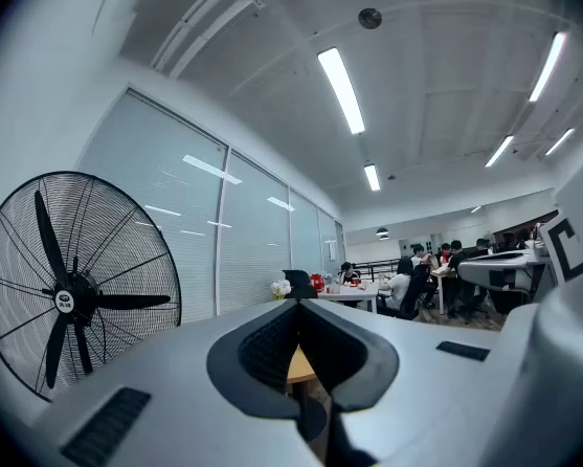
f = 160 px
- shallower of the surface at (329, 110) and the surface at (374, 179): surface at (329, 110)
- camera range to the surface at (336, 256) (m): 4.03
- lens-to-surface at (360, 191) distance (m): 4.94
- the surface at (445, 169) depth (m): 3.57
- the surface at (377, 115) distance from lens (m): 2.35
- range to the surface at (301, 207) (m): 2.74
- line length the surface at (360, 191) to the surface at (329, 110) (m): 3.23
